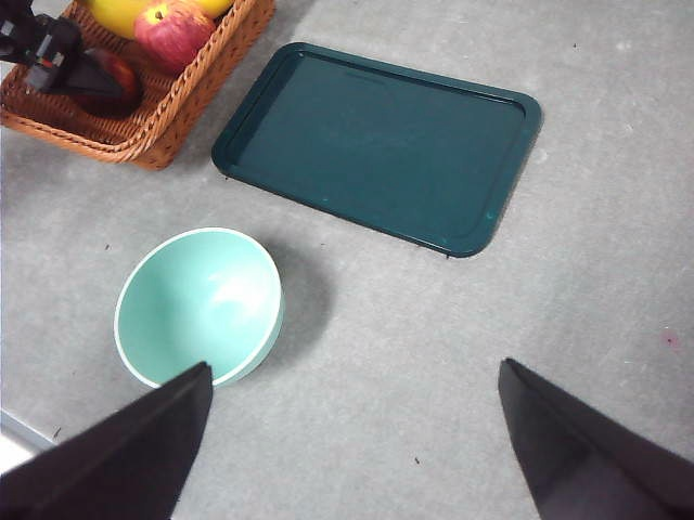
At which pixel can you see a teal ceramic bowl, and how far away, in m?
(200,307), 0.398 m

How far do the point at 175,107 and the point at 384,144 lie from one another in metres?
0.182

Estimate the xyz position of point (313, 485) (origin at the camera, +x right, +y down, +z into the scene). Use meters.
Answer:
(-0.028, 0.154, 0.331)

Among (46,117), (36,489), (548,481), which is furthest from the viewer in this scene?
(46,117)

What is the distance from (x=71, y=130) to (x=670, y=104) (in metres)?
0.556

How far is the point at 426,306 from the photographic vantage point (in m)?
0.371

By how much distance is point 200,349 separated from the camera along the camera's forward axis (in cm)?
38.3

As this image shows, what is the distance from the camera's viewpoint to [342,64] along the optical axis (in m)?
0.483

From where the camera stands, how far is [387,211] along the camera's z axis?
15.95 inches

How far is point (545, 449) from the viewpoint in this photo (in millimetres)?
98

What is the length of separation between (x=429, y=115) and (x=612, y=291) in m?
0.211

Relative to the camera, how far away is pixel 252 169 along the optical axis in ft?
1.468

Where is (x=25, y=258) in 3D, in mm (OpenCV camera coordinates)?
(-305, 0, 454)

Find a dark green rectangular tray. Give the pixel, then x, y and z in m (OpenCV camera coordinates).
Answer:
[380, 141], at (0.022, -0.105, 0.437)

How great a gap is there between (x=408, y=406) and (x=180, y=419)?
0.852 ft

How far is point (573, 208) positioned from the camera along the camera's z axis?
1.257 ft

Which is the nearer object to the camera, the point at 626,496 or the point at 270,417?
the point at 626,496

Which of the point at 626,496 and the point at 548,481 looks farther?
the point at 548,481

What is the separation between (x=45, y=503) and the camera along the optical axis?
0.067m
